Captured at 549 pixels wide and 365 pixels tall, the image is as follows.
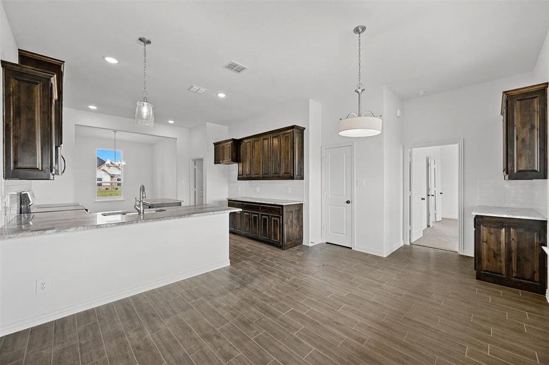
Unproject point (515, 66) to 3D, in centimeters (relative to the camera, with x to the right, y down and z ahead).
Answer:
(346, -167, 350)

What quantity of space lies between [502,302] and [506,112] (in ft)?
7.43

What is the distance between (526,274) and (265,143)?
180 inches

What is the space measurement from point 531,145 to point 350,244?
2940mm

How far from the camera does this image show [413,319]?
7.73 feet

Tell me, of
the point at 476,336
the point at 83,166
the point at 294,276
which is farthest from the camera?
the point at 83,166

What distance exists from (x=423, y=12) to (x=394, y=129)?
97.6 inches

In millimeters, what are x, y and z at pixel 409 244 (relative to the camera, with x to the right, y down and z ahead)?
(2754, 1274, 4992)

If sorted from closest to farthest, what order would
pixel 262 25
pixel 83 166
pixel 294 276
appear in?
pixel 262 25 < pixel 294 276 < pixel 83 166

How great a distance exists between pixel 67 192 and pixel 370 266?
254 inches

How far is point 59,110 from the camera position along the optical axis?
110 inches

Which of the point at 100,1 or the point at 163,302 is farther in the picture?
the point at 163,302

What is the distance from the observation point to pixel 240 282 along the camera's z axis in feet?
10.6

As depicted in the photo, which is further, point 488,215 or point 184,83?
point 184,83

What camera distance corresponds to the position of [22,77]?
7.28 feet

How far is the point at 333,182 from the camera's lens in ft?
16.6

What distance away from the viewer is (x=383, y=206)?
431 cm

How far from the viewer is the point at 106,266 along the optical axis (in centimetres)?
273

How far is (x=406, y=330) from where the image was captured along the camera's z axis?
2199mm

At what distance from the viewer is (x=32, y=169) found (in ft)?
7.43

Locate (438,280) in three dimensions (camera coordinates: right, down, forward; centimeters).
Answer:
(219, 131, 326)

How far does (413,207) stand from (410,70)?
2.77 m

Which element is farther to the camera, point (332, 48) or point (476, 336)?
point (332, 48)
